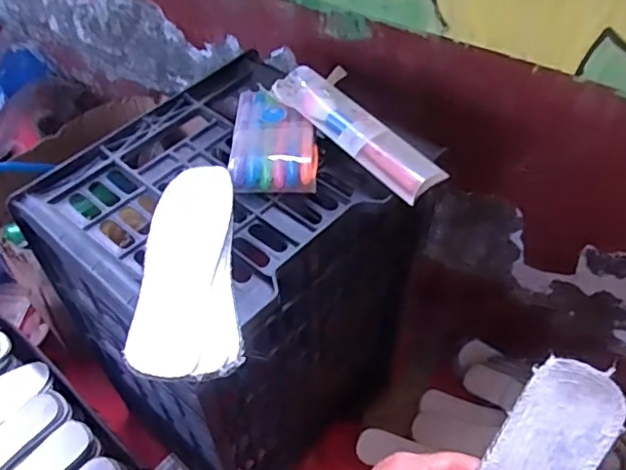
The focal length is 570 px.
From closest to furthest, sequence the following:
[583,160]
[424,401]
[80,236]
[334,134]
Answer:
[80,236]
[334,134]
[583,160]
[424,401]

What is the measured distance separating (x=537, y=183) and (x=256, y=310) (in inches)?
16.04

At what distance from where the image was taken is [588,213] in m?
0.69

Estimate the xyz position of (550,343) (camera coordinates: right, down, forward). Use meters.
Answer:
(0.334, 0.157, 0.833)

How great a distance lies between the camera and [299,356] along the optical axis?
60.7 centimetres

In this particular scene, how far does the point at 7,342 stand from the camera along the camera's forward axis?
795 millimetres

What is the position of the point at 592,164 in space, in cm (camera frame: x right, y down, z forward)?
(29.4, -7.1, 64.9)

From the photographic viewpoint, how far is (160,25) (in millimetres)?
915

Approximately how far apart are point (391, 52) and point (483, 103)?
126mm

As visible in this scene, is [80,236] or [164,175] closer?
[80,236]

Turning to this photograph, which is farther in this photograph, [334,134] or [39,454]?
[39,454]

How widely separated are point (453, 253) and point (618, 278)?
217 mm

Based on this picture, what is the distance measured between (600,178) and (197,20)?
57.9cm

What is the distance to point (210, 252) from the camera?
46.4 cm

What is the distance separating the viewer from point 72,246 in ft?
1.63

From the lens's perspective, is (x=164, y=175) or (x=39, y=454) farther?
(x=39, y=454)

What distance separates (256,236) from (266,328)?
0.08 m

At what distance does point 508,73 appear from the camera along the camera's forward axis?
639 mm

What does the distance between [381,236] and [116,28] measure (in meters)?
0.66

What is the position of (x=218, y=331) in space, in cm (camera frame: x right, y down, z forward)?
(-7.1, 7.3, 41.7)

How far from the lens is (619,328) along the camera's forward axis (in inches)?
29.84

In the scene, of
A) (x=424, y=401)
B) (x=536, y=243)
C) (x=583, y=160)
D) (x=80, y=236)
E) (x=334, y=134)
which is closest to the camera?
(x=80, y=236)

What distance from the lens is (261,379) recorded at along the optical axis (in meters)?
0.56
